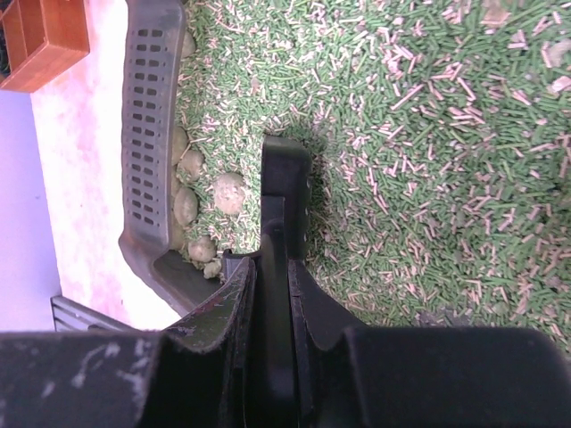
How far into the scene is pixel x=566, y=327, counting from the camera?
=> 7in
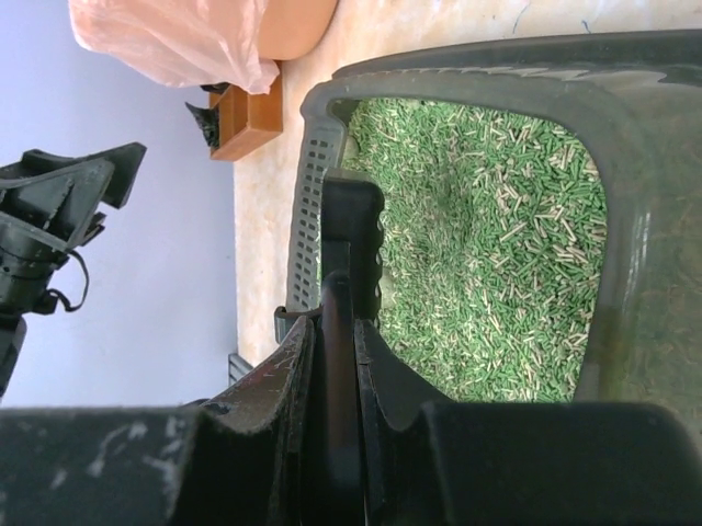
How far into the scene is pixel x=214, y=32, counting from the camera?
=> 15in
